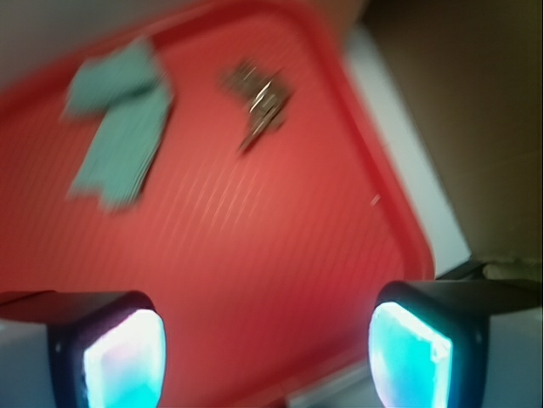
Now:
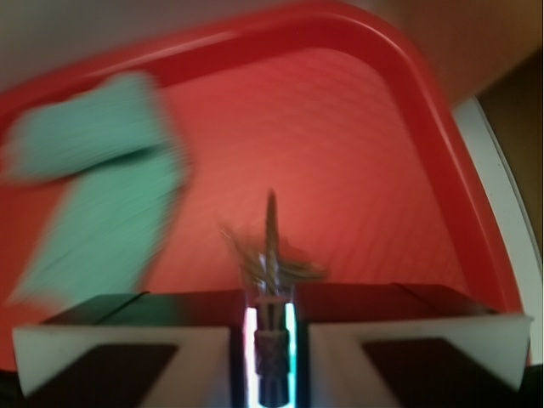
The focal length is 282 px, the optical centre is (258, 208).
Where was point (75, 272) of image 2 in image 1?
[105, 172]
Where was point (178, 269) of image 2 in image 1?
[170, 163]
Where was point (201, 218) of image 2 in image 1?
[181, 131]
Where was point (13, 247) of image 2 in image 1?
[61, 162]
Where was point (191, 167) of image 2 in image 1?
[172, 99]
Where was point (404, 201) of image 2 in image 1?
[315, 109]
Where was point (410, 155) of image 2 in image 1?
[318, 80]
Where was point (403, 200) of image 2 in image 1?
[314, 109]
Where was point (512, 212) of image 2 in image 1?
[399, 112]
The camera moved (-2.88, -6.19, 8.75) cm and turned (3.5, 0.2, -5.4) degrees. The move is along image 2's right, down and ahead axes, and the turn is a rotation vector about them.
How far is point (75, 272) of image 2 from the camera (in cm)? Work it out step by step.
Same point in image 1: (105, 172)
Lens distortion: too large to triangulate
Estimated depth ≈ 14.4 cm
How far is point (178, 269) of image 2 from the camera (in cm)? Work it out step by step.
Same point in image 1: (170, 163)
Lens distortion: small
Corrected for the turn = (170, 163) rotated by (-3.5, -0.2, 5.4) degrees = (173, 172)
Parallax in y = 172 - 269 = -97 px
Pixels from centre = 172 - 208 = -36 px
Depth = (focal length · move down - pixels from centre · move ahead) / parallax = (282 · (-6.19) - (-36) · 8.75) / (-97) = (-1745.58 - (-315)) / (-97) = -1430.58 / (-97) = 14.7 cm
